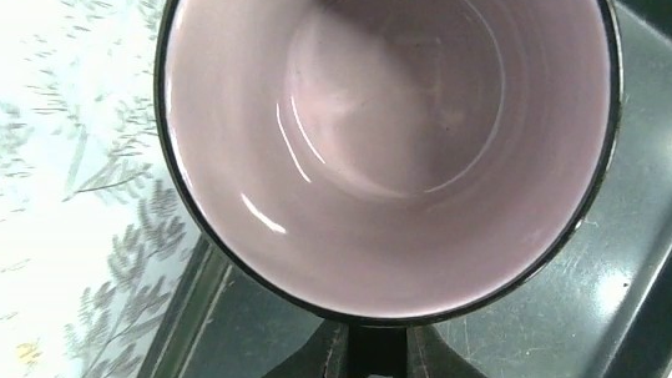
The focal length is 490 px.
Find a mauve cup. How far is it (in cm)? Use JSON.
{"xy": [388, 115], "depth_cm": 13.7}
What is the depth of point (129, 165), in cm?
19.9
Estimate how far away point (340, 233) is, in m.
0.119
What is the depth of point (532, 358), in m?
0.261
